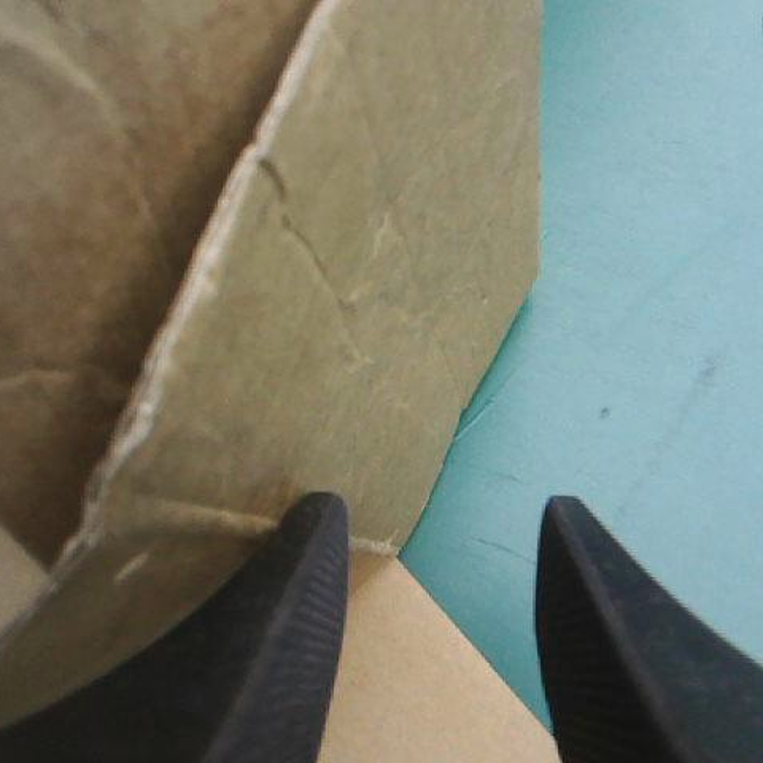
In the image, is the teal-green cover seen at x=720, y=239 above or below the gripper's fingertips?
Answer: above
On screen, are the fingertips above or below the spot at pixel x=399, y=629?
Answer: above
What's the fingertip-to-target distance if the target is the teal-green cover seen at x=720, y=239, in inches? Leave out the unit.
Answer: 7.5
